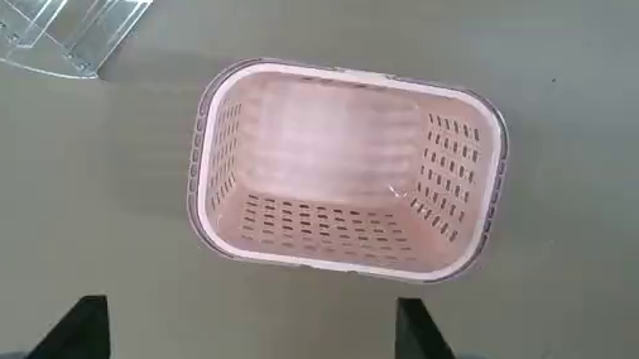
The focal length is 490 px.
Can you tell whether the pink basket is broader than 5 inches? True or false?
True
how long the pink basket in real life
The object referred to as the pink basket is roughly 11.8 inches long.
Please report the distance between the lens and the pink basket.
Looking through the camera, the pink basket is about 25.4 inches away.
